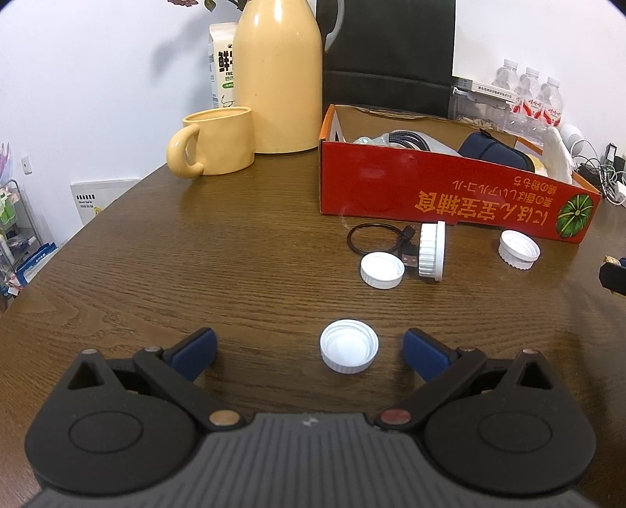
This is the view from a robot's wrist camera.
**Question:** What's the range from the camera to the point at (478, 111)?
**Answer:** 16.7 in

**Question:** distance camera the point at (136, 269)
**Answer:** 8.2 in

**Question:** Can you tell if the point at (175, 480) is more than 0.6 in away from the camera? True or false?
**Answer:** true

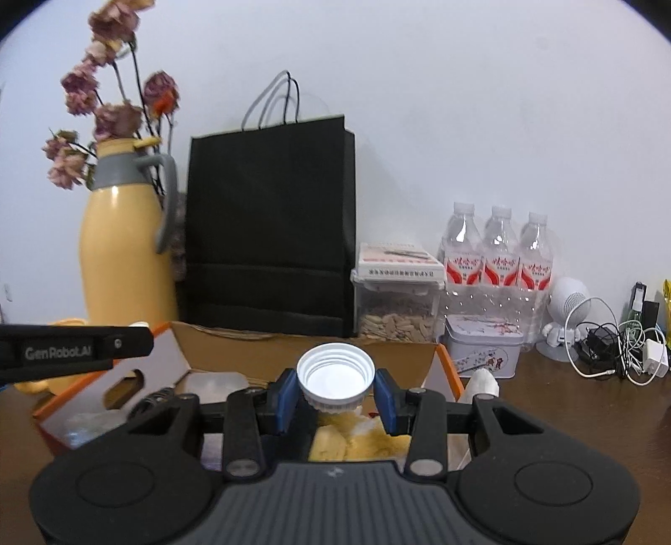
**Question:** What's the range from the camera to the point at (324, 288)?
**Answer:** 16.2 in

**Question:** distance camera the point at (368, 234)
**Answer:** 19.6 in

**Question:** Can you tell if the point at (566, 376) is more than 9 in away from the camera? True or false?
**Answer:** true

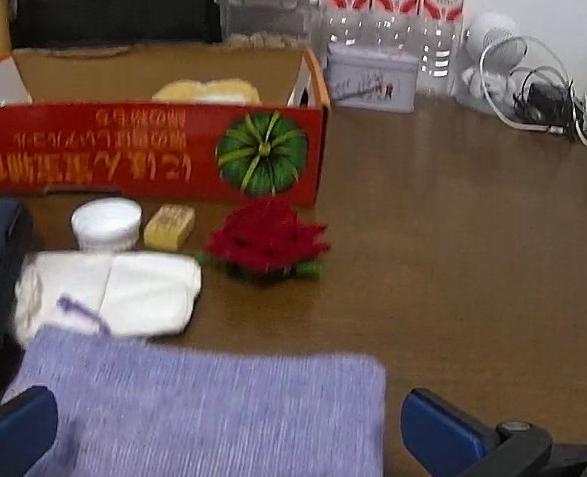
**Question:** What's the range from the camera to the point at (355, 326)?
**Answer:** 10.0 in

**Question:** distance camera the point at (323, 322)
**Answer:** 10.0 in

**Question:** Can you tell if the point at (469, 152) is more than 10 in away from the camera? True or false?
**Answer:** true

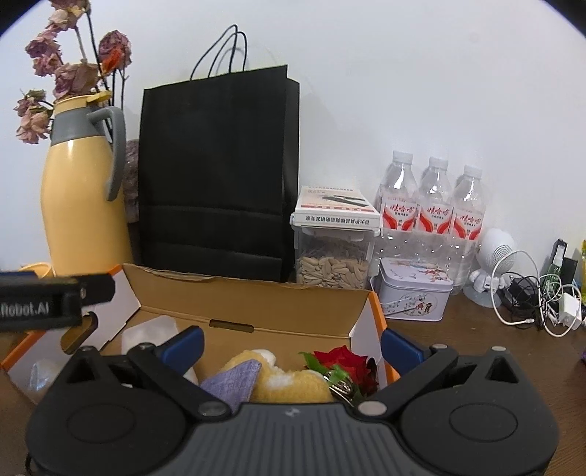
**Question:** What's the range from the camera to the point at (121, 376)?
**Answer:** 2.9 in

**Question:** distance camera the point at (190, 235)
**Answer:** 15.9 in

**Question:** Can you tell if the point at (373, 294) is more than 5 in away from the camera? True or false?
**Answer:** true

